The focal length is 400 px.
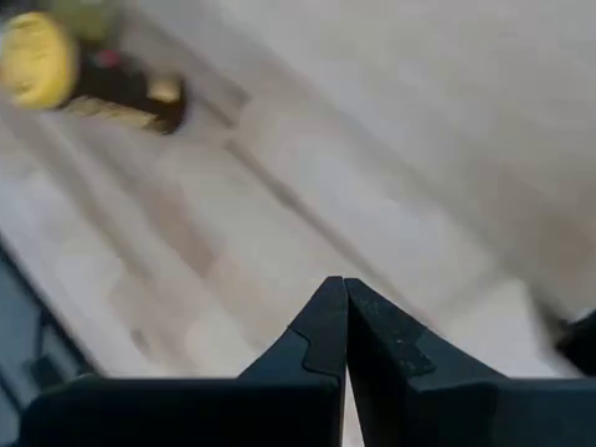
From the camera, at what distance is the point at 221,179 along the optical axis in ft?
0.962

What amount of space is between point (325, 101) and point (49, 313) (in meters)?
0.332

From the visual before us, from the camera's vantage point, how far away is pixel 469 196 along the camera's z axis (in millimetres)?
219

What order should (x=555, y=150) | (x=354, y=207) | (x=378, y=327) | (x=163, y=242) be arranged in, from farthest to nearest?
(x=163, y=242), (x=354, y=207), (x=555, y=150), (x=378, y=327)

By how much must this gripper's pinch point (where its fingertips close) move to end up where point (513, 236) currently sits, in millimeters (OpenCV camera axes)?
(101, -12, 101)

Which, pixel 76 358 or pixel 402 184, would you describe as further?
pixel 76 358

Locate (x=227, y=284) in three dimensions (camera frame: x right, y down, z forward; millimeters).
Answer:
(-51, 45, 293)

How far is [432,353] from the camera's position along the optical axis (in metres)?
0.064

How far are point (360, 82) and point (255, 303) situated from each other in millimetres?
162

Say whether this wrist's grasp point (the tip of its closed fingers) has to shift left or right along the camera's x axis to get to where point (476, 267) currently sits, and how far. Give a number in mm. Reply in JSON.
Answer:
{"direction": "right", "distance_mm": 85}

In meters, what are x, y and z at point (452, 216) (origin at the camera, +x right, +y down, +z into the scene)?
(0.087, -0.004, 0.223)

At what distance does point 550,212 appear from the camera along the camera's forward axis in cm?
20.2

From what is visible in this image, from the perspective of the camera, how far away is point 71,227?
37.0 centimetres

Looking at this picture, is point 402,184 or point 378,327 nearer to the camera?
point 378,327

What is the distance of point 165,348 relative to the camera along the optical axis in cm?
32.2

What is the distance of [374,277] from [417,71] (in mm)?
123

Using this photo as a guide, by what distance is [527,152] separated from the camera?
206mm

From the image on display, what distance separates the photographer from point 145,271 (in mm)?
329

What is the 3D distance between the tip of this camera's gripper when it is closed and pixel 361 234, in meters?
0.141

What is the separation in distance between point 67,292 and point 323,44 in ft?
1.032

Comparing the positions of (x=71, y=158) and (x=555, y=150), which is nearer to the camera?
(x=555, y=150)

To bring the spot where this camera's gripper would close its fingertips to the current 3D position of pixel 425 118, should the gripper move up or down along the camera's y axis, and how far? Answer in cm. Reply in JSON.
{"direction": "up", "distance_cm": 7.9}

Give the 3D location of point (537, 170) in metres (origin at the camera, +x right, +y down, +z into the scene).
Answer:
(0.124, -0.027, 0.204)

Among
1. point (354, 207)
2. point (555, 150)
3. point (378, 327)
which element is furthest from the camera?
point (354, 207)

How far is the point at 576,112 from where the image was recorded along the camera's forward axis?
0.641ft

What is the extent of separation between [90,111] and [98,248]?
0.152 m

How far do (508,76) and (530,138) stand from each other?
1.38 inches
